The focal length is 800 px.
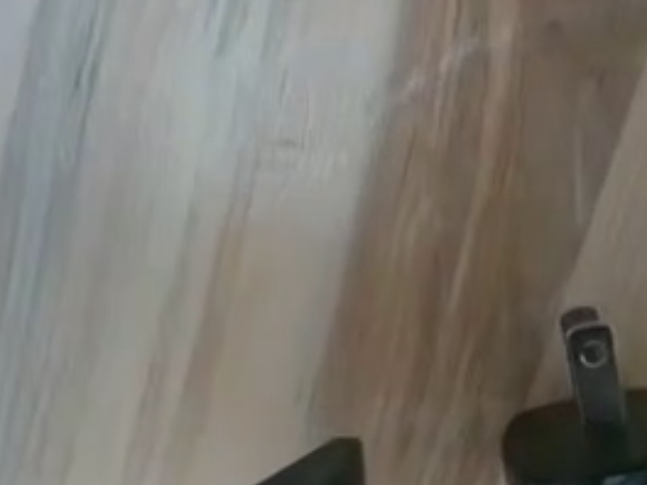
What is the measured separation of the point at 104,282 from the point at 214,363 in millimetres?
21

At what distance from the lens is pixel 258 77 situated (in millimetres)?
127

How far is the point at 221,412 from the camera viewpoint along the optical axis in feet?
0.432

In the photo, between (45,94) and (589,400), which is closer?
(589,400)

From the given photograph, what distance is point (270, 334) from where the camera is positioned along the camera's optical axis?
0.130 m

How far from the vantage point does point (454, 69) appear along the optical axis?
0.123 meters

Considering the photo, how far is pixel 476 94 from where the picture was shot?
0.123m

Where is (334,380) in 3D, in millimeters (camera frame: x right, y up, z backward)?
(2, -22, -129)

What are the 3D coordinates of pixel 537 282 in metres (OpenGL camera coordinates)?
(0.034, -0.006, -0.124)

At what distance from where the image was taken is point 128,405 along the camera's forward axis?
13.3cm

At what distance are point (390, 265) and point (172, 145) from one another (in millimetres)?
37

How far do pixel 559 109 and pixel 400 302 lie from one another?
3.9 cm

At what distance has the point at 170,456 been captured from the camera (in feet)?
0.437

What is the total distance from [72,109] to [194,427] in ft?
0.170

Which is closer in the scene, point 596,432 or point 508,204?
point 596,432

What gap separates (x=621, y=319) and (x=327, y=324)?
0.048 m

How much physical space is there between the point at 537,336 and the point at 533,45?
0.150ft

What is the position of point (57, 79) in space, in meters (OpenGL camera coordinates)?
(-0.038, 0.023, -0.131)

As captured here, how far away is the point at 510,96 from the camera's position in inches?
4.82

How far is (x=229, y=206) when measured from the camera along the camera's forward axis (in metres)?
0.129

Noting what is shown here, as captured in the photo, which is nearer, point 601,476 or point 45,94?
point 601,476
